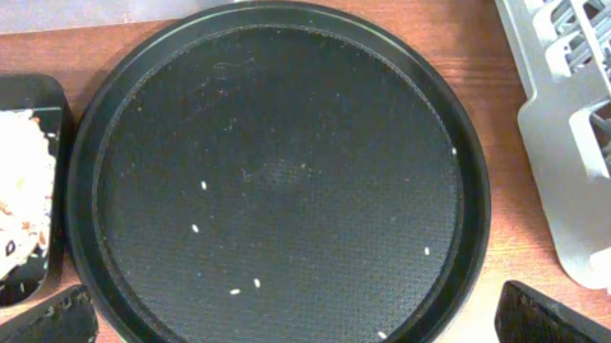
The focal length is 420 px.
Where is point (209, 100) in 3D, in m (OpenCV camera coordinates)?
(-0.091, -0.068, 0.389)

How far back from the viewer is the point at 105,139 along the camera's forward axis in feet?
1.177

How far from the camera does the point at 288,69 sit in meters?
0.411

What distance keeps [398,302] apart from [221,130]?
21.5 centimetres

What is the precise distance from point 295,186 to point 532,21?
280 mm

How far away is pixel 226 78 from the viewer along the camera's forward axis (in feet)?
1.308

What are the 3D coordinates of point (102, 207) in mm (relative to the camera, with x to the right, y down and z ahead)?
(-168, 29, 341)

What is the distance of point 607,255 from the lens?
1.119 feet

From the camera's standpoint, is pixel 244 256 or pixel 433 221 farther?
pixel 433 221

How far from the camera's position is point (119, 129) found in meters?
0.365

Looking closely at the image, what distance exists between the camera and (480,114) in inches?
16.71

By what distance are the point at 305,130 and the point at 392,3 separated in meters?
0.196

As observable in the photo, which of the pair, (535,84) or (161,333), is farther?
(535,84)

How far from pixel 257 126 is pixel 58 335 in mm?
313

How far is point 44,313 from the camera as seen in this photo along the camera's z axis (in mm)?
78

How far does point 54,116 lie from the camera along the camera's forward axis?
366 mm

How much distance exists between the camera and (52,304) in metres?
0.081

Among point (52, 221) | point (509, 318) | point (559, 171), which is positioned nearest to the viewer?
point (509, 318)

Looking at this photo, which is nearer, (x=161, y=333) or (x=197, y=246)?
(x=161, y=333)

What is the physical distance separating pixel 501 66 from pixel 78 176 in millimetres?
431

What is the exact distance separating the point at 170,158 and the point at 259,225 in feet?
0.325

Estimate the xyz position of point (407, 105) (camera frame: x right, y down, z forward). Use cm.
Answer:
(10.1, -6.6, 41.3)

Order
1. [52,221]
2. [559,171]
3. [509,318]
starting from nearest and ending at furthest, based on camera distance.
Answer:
[509,318] → [52,221] → [559,171]
